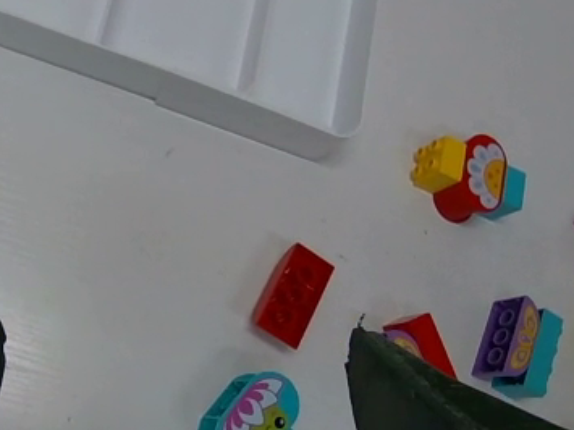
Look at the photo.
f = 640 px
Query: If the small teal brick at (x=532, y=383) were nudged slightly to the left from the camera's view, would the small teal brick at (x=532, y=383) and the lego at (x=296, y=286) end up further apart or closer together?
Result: closer together
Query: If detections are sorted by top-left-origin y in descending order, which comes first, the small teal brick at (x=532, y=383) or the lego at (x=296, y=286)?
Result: the small teal brick
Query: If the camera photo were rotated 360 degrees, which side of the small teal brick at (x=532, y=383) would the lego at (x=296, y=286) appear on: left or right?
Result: left
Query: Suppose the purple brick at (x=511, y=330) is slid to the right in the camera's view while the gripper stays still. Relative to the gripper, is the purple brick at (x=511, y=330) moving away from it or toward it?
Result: away from it
